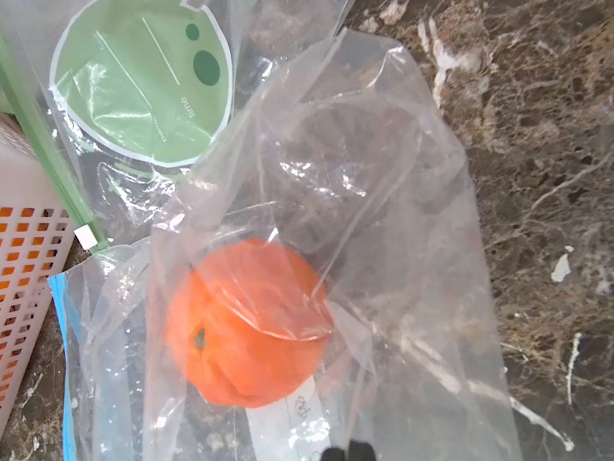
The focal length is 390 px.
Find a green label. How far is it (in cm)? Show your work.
Position in the image: (142, 65)
Endpoints: (81, 11), (218, 129)
Span in the image = sqrt((218 - 81)^2 + (129 - 11)^2) = 181 px
Physical span: about 10.2 cm
Distance from the camera = focal length * physical span / span in the image = 390 * 10.2 / 181 = 22.0 cm
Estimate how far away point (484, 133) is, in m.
0.182
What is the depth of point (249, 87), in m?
0.223
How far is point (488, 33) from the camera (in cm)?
18.4
